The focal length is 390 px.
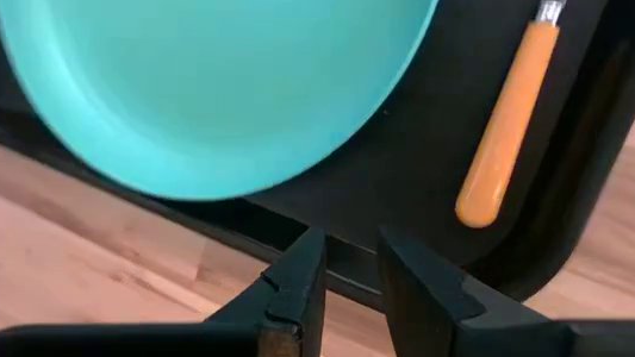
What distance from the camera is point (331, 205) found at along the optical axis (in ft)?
0.710

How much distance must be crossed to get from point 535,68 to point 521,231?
7.6 cm

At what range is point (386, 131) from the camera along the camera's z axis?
0.204 m

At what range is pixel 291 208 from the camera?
0.733ft

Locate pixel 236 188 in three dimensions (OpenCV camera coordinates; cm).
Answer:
(-4.3, 0.5, 20.5)

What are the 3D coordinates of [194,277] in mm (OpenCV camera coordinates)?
(-80, 64, 251)

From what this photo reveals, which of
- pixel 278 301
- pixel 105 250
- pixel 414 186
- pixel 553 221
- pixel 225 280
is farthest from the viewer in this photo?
pixel 105 250

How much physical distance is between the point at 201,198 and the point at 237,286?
0.224 feet

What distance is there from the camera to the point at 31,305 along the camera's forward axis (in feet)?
0.974

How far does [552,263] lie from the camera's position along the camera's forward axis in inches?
6.63

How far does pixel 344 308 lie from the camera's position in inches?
8.74

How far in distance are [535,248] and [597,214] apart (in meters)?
0.037

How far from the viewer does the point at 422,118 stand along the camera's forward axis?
0.650 feet

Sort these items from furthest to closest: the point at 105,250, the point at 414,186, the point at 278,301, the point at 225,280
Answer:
the point at 105,250, the point at 225,280, the point at 414,186, the point at 278,301

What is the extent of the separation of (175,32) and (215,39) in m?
0.027

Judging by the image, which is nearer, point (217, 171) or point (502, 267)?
point (502, 267)

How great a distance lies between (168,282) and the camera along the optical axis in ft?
0.843

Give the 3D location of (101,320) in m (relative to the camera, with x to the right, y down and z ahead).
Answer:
(-0.156, 0.103, 0.278)

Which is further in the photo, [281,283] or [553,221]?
[553,221]

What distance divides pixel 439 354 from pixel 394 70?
0.142 m

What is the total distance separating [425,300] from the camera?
0.069 metres

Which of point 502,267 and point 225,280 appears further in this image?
point 225,280

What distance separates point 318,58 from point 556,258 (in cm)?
14.9
